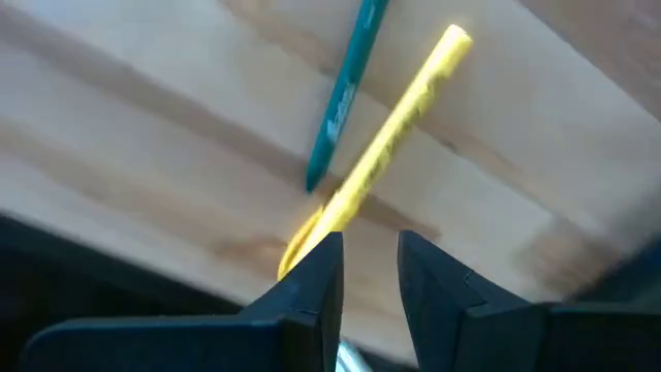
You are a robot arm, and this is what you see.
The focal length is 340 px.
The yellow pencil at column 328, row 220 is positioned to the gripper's left.
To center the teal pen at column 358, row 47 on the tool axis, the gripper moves 0.3 centimetres to the left and 6.1 centimetres up.
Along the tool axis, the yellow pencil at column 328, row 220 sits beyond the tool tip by 4.7 centimetres.
